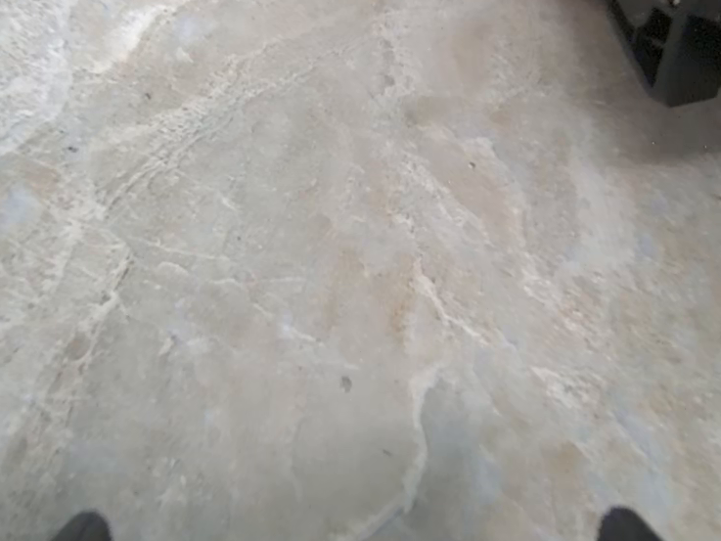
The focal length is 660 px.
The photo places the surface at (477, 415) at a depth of 141 millimeters.
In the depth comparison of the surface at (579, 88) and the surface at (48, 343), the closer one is the surface at (48, 343).
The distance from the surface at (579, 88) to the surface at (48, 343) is 145 millimeters.
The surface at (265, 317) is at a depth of 141 millimeters.
